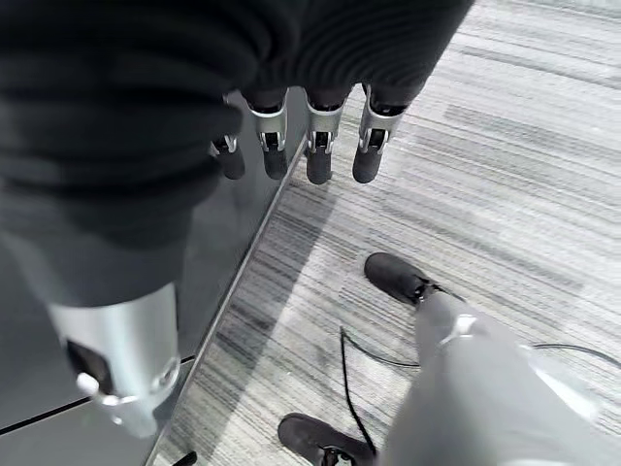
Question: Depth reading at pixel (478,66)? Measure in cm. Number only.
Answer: 59.7

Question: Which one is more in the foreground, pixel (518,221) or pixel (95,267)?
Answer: pixel (95,267)

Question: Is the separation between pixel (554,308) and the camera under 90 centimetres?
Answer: yes

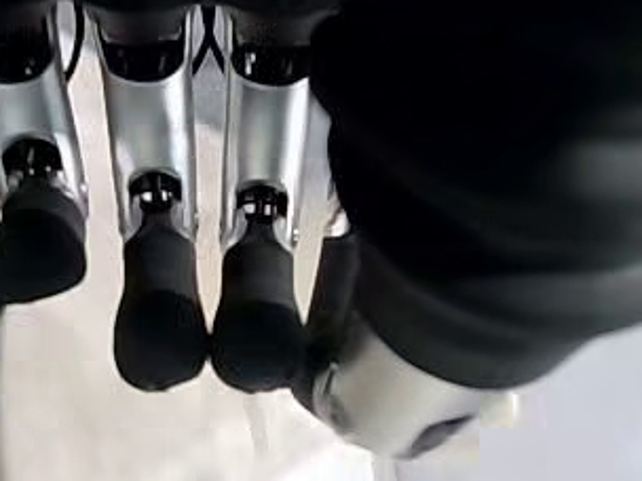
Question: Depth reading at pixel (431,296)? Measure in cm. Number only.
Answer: 8.1

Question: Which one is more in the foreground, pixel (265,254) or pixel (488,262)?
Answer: pixel (488,262)

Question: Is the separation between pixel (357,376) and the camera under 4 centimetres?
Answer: no

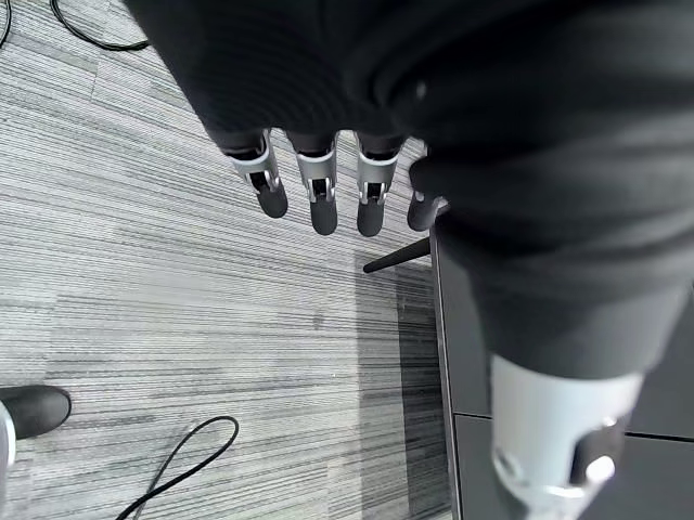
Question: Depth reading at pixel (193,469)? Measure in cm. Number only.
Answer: 56.1

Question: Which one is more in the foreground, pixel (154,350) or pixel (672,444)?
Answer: pixel (672,444)

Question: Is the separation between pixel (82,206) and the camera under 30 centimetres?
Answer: no

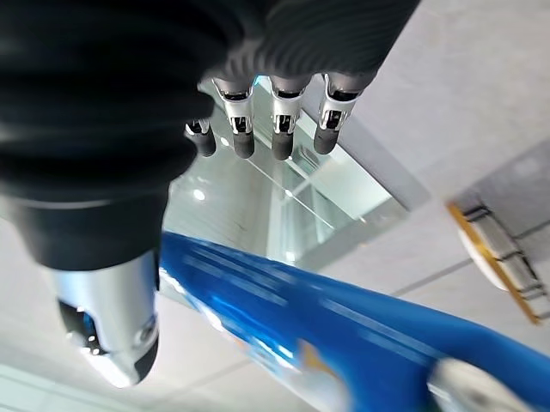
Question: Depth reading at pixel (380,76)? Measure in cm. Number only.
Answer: 40.8

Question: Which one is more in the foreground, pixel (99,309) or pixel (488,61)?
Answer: pixel (99,309)

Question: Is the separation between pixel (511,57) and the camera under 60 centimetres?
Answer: yes

